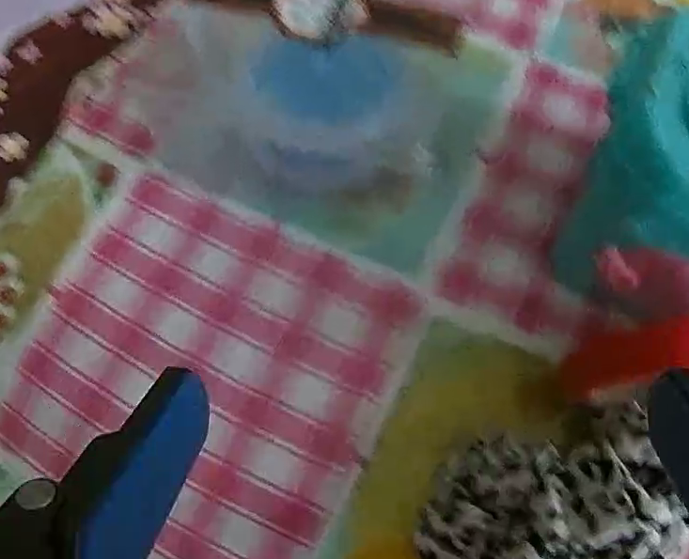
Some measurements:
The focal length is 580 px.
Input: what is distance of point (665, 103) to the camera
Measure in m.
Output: About 0.126 metres from the camera.
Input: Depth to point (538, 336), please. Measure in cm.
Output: It's about 19.4 centimetres away.
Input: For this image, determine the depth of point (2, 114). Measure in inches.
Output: About 8.9 inches from the camera.
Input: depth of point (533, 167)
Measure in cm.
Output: It's roughly 21.9 centimetres from the lens.
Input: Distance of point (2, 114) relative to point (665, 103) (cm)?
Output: Close to 26.4 centimetres.
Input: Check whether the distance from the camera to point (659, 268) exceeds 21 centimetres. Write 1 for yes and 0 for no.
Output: 0
